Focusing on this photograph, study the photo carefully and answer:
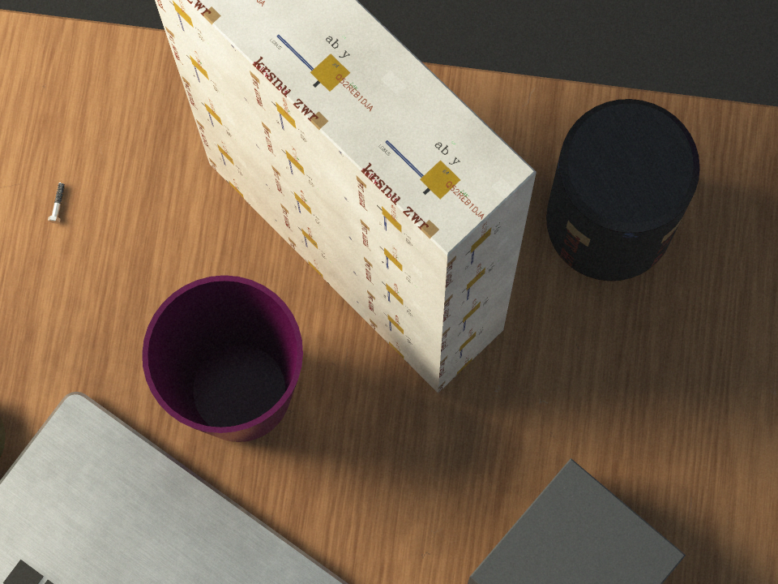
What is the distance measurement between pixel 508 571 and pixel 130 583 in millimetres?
210

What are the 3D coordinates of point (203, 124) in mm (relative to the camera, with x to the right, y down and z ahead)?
(-100, -90, 1028)

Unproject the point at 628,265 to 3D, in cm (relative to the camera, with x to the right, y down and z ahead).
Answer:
(13.4, -1.5, 106.1)

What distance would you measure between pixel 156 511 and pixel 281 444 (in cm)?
8.0

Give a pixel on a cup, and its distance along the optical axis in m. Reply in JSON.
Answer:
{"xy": [224, 357], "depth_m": 1.085}

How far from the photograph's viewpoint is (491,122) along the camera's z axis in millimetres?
1122

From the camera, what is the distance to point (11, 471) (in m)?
1.063

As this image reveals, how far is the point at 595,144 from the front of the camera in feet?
3.288

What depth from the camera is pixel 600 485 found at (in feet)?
3.334

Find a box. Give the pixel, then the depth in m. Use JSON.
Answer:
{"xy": [360, 166], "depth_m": 0.802}

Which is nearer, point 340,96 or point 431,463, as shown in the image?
point 340,96

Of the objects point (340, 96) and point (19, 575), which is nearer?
point (340, 96)

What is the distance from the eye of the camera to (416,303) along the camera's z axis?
0.929 metres

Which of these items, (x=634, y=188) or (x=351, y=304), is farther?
(x=351, y=304)

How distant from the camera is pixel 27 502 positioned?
1.058 m

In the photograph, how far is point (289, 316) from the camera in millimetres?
990

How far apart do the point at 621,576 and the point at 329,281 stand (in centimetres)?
23.8

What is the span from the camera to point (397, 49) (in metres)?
0.814

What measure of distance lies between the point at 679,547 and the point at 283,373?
0.243m
